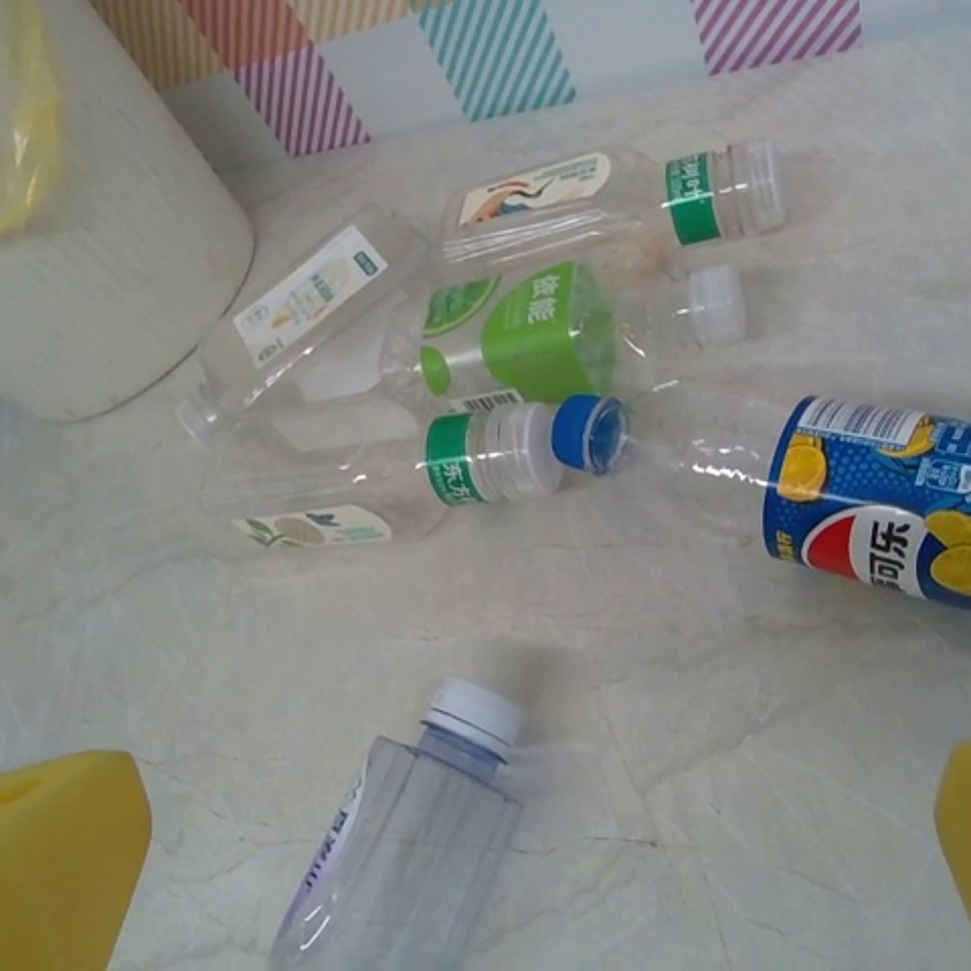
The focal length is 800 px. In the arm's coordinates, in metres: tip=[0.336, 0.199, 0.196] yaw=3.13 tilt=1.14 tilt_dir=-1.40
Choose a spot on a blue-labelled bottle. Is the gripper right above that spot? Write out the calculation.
Blue-labelled bottle: at (921, 506)
Going straight down, the gripper lands at: (777, 960)
Error right in the image ≈ 0.069 m
Error up in the image ≈ 0.103 m
Image right, in the arm's axes = (cos(yaw), sin(yaw)) = (cos(3.13), sin(3.13)) = (-1.000, 0.012)
Image up, in the arm's axes = (-sin(yaw), cos(yaw)) = (-0.012, -1.000)
Move = error right × image right + error up × image up = 0.069 × (-1.000, 0.012) + 0.103 × (-0.012, -1.000) = (-0.070, -0.102) m
Target = tip + move = (0.336, 0.199) + (-0.070, -0.102) = (0.266, 0.097) m
Length of the move = √((-0.070)² + (-0.102)²) = 0.124 m
Lined up (within 0.02 m)? 0.124 ≥ 0.02, so no
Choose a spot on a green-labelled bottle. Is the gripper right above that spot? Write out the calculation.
Green-labelled bottle: at (516, 334)
Going straight down, the gripper lands at: (777, 960)
Error right in the image ≈ -0.056 m
Error up in the image ≈ 0.227 m
Image right, in the arm's axes = (cos(yaw), sin(yaw)) = (cos(3.13), sin(3.13)) = (-1.000, 0.012)
Image up, in the arm's axes = (-sin(yaw), cos(yaw)) = (-0.012, -1.000)
Move = error right × image right + error up × image up = -0.056 × (-1.000, 0.012) + 0.227 × (-0.012, -1.000) = (0.053, -0.228) m
Target = tip + move = (0.336, 0.199) + (0.053, -0.228) = (0.389, -0.029) m
Length of the move = √(0.053² + (-0.228)²) = 0.234 m
Lined up (within 0.02 m)? 0.234 ≥ 0.02, so no
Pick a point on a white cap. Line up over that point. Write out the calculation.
White cap: at (474, 717)
Going straight down, the gripper lands at: (777, 960)
Error right in the image ≈ -0.080 m
Error up in the image ≈ 0.071 m
Image right, in the arm's axes = (cos(yaw), sin(yaw)) = (cos(3.13), sin(3.13)) = (-1.000, 0.012)
Image up, in the arm's axes = (-sin(yaw), cos(yaw)) = (-0.012, -1.000)
Move = error right × image right + error up × image up = -0.080 × (-1.000, 0.012) + 0.071 × (-0.012, -1.000) = (0.079, -0.072) m
Target = tip + move = (0.336, 0.199) + (0.079, -0.072) = (0.415, 0.127) m
Length of the move = √(0.079² + (-0.072)²) = 0.107 m
Already lined up (within 0.02 m)? 0.107 ≥ 0.02, so no
